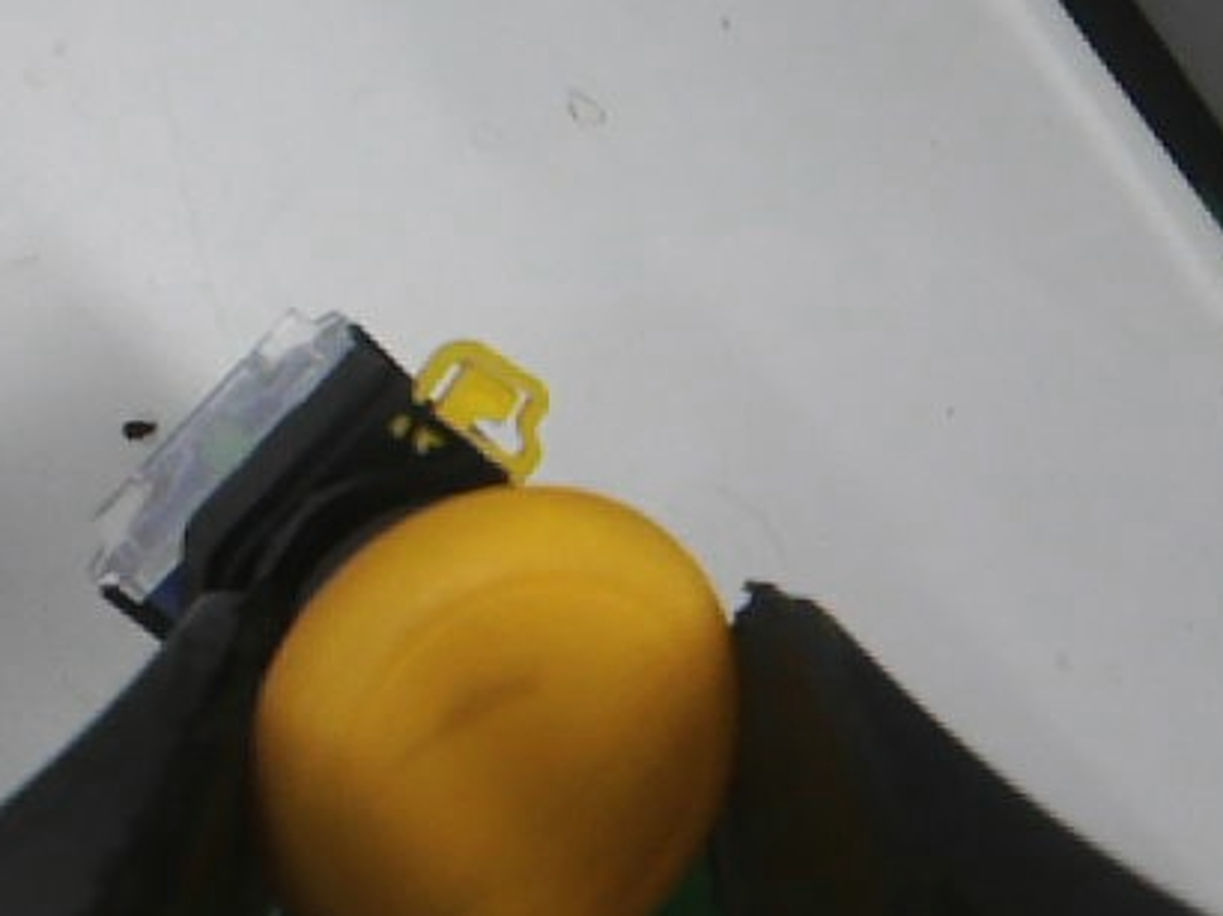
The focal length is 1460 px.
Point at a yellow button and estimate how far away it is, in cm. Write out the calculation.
Location: (496, 708)
Opposite edges: (258, 742), (732, 742)
Size in pixels = 732 - 258 = 474 px
Physical size ≈ 3.7 cm
Depth = focal length × physical size / size in pixels = 1460 × 3.7 / 474 = 11.4 cm
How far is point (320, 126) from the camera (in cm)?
27.8
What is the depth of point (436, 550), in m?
0.112
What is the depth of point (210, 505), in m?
0.147
